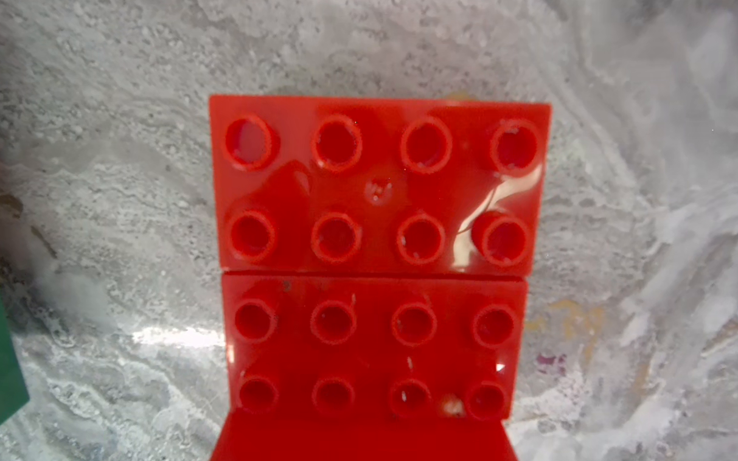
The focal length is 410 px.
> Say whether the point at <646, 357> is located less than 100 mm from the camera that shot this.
Nope.
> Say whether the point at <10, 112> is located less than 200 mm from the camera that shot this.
Yep.
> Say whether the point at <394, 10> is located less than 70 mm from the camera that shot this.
Nope.
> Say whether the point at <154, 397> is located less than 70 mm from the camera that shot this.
Nope.
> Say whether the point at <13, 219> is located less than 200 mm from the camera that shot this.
Yep.
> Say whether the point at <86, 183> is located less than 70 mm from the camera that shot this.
Nope.
